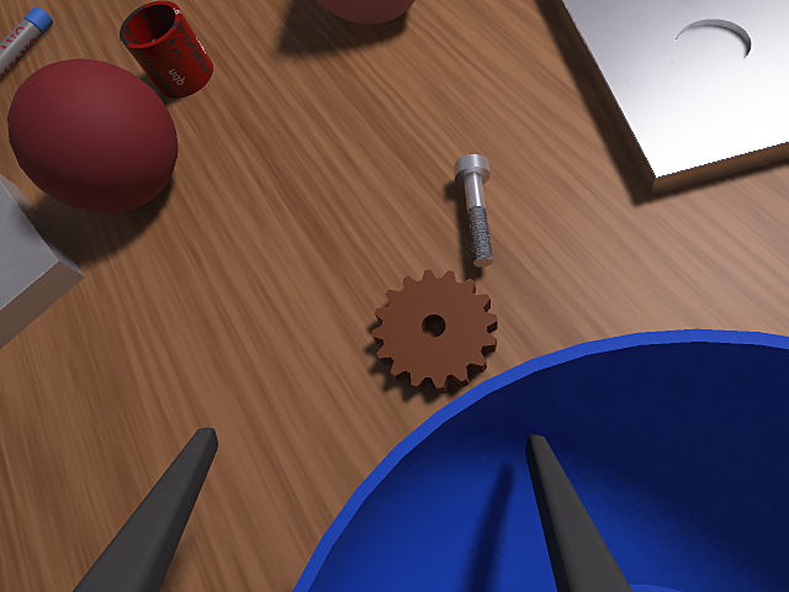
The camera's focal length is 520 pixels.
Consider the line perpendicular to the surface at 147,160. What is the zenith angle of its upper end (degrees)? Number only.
90
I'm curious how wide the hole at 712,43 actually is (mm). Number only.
29
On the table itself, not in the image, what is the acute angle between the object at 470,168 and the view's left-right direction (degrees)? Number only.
87
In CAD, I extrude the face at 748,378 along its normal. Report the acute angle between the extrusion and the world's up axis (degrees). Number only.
79
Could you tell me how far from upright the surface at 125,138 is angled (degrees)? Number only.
25
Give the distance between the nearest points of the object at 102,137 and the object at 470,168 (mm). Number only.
128
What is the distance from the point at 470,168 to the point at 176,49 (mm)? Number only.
167
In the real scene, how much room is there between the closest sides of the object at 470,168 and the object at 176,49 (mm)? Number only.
156
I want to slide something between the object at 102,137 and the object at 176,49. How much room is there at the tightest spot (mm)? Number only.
23
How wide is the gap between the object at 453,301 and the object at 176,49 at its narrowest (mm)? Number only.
173
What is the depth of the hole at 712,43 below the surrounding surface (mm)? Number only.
3
